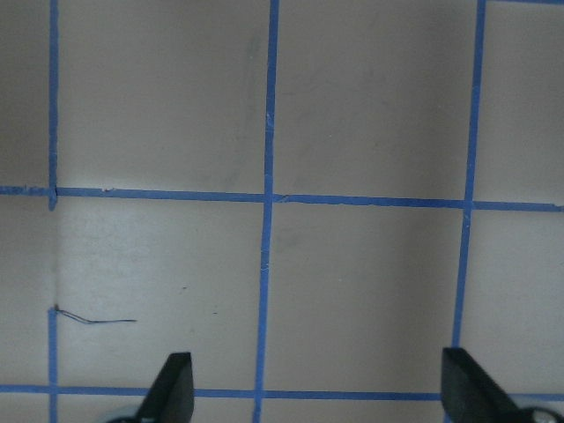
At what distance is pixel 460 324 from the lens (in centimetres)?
50.4

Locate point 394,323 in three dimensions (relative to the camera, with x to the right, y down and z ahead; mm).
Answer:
(135, 137, 501)

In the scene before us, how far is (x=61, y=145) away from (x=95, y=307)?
192 millimetres

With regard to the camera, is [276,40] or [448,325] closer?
[276,40]

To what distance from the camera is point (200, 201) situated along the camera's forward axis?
1.565ft

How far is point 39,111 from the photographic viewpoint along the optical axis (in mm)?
460

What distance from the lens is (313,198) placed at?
1.581 ft

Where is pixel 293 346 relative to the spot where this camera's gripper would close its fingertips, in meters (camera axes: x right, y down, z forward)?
(-0.001, 0.107, 0.339)

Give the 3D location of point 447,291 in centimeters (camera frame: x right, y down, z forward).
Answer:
(19.9, 9.7, 49.9)

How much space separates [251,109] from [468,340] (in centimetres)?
38.5

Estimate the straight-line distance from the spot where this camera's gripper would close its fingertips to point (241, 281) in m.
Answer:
0.34

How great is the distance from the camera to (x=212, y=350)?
1.625 feet

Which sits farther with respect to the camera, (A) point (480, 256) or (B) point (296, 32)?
(A) point (480, 256)

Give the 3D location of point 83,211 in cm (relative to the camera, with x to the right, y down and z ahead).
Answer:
(-23.1, 0.0, 47.3)

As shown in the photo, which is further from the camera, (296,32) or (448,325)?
(448,325)

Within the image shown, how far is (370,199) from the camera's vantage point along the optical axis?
1.590 ft

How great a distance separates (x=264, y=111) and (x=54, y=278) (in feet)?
1.03

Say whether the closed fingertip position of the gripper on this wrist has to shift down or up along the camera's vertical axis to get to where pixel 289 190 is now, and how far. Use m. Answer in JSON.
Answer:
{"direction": "up", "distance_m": 0.082}

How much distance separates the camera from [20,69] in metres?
0.45

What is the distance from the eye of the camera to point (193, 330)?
0.49 meters

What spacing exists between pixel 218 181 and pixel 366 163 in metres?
0.17

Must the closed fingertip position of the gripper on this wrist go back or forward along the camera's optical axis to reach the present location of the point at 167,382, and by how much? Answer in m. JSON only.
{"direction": "back", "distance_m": 0.037}

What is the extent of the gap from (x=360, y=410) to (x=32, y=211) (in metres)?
0.46

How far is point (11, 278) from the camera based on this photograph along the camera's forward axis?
0.48m

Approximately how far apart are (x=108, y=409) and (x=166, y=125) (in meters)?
0.35
